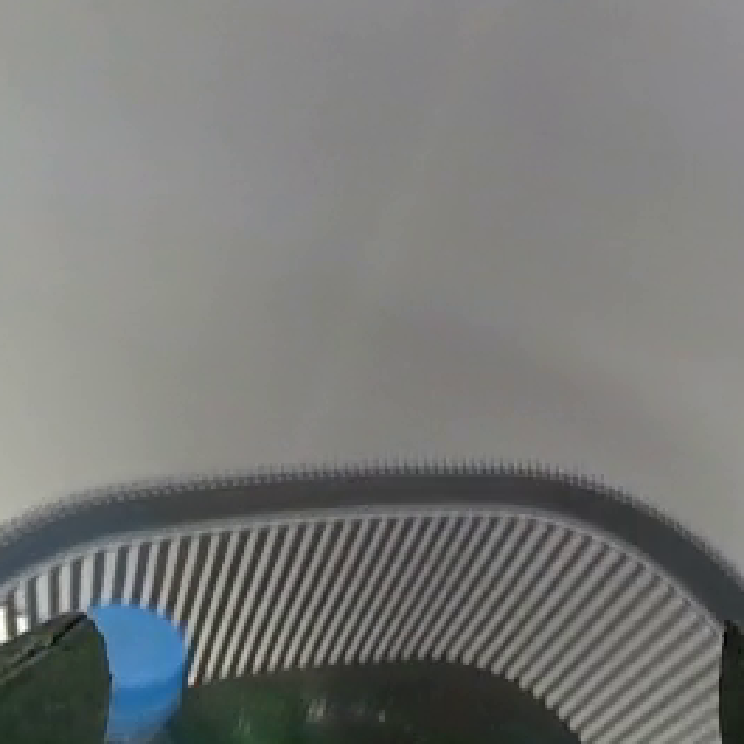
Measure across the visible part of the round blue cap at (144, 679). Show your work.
Real span ≈ 3.2 cm
Edges: (133, 605), (153, 733)
Apparent span = √((153 - 133)² + (733 - 605)²) = 130 px
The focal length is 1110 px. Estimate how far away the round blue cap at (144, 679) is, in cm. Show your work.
Distance = focal length × real span / apparent span = 1110 × 3.2 / 130 = 27.3 cm
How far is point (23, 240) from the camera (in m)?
0.370
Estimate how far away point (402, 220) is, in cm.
33.9
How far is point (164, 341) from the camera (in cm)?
39.4
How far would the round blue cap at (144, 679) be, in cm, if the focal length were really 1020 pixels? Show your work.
Distance = focal length × real span / apparent span = 1020 × 3.2 / 130 = 25.1 cm
